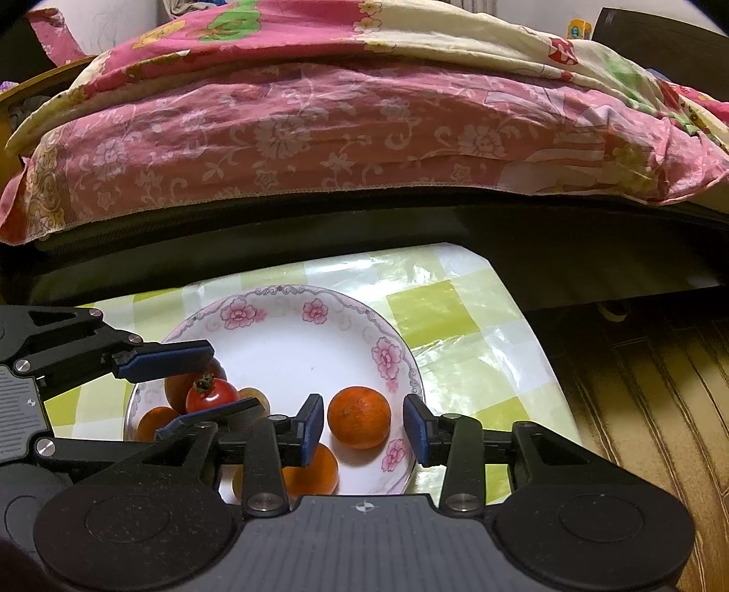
- Which sits closer to the camera, the spot at pixel (153, 542) or the spot at pixel (607, 179), in this frame?
- the spot at pixel (153, 542)
- Which is nearest the camera out of the spot at pixel (590, 203) and the spot at pixel (451, 528)?
- the spot at pixel (451, 528)
- How far away from the viewer does the spot at pixel (316, 461) sit, in cm?
- 15.3 centimetres
- Is it the case that the spot at pixel (213, 269) lies farther from the camera than the spot at pixel (201, 349)? Yes or no?
- yes
- Please compute the straight-line distance between the spot at pixel (201, 349) and the spot at pixel (153, 542). I need it in cm.
- 13.6 centimetres
- So how far is the spot at pixel (607, 179) from the spot at pixel (316, 461), in cm?
- 36.8 centimetres
- How far is the spot at pixel (451, 528) to the spot at pixel (590, 203), in cm?
- 36.8 centimetres
